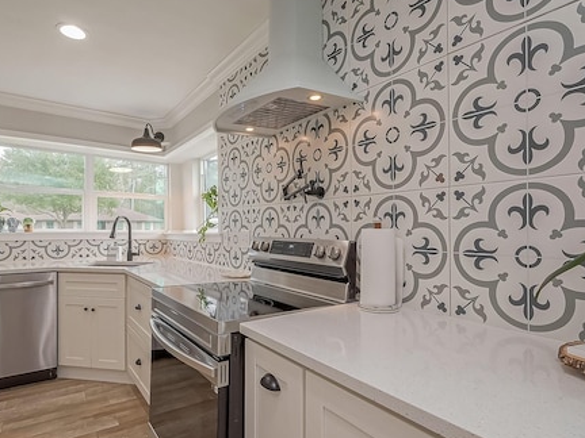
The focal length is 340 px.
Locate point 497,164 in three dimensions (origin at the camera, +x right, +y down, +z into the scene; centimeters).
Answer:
(59, -16, 104)

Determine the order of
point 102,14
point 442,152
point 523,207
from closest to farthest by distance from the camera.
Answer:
point 523,207
point 442,152
point 102,14

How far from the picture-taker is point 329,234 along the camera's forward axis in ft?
5.24

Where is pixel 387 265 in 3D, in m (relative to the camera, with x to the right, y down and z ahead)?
(0.32, 0.16, 1.21)

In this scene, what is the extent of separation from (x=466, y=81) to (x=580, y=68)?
11.0 inches

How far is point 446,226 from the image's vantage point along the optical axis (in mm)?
1157

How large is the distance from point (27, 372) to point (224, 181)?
211cm

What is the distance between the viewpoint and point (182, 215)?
399 centimetres

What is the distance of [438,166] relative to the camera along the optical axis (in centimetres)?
118

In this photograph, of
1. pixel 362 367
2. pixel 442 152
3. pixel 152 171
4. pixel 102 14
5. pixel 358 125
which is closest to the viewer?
pixel 362 367

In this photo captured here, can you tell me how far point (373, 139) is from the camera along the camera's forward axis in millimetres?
1411

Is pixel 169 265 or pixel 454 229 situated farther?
pixel 169 265

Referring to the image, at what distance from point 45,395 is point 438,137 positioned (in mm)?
2995

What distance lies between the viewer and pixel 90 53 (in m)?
2.26

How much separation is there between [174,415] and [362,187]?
1.21 metres

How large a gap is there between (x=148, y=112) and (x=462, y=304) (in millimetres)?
3388

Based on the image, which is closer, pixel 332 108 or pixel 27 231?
pixel 332 108

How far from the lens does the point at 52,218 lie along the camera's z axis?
10.7 ft

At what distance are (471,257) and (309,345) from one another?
0.60 metres

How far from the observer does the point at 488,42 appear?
3.53ft

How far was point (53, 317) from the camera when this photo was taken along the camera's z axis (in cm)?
261

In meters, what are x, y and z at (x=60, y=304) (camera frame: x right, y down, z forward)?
(-1.88, 0.70, 2.63)

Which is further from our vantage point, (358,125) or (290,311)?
(358,125)
